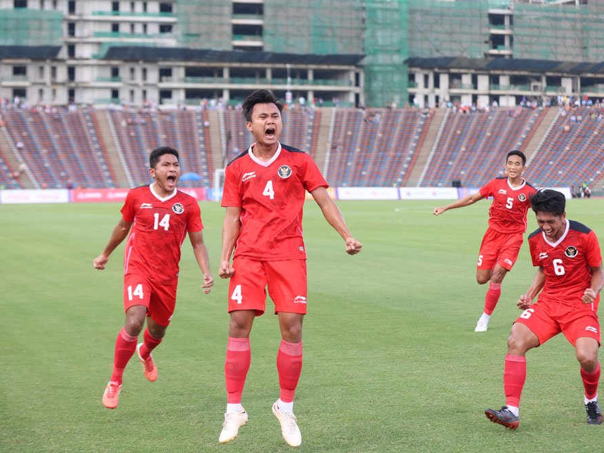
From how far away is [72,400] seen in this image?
55.7 feet

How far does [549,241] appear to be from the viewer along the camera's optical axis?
597 inches

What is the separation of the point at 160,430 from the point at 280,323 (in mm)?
1422

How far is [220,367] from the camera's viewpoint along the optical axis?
65.8 ft

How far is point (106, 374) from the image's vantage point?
19575 millimetres

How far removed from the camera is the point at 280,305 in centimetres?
1411

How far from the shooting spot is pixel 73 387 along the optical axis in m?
18.1

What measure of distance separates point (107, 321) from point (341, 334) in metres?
5.03

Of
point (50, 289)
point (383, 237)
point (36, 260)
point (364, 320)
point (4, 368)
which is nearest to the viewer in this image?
point (4, 368)

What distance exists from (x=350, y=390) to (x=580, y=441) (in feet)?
13.6

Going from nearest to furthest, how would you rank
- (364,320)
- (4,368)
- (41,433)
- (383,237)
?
(41,433)
(4,368)
(364,320)
(383,237)

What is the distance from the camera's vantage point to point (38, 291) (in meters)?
35.1

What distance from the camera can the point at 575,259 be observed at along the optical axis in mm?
15058

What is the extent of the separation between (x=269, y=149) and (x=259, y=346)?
323 inches

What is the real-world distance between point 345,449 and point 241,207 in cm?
263

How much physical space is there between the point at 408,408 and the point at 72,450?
11.5ft

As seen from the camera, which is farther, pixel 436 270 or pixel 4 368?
pixel 436 270

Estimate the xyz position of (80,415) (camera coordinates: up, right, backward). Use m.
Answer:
(-1.75, -2.05, -15.77)

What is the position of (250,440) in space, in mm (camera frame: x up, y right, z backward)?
(-1762, -421, -14015)

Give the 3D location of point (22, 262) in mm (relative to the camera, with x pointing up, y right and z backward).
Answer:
(-983, -7661, -46708)

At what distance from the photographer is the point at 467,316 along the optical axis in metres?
27.1

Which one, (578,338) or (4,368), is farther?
(4,368)

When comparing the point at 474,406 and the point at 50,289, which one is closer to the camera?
the point at 474,406
